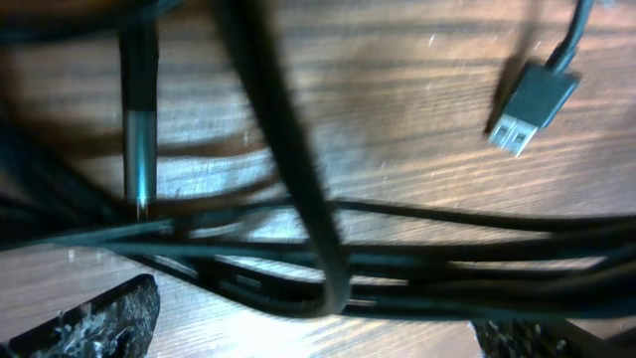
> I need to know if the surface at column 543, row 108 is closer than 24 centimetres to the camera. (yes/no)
Yes.
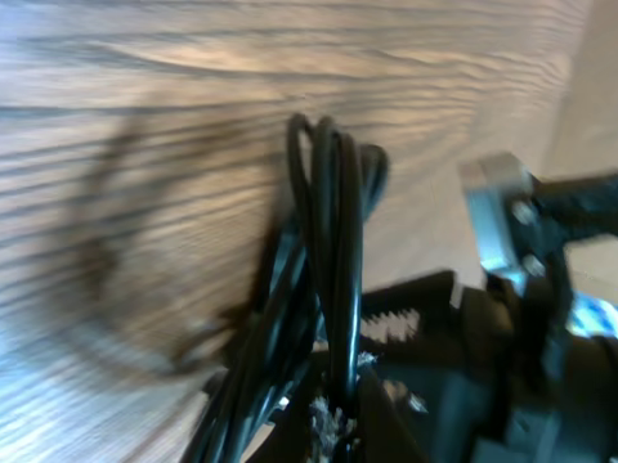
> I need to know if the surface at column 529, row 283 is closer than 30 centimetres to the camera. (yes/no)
Yes.
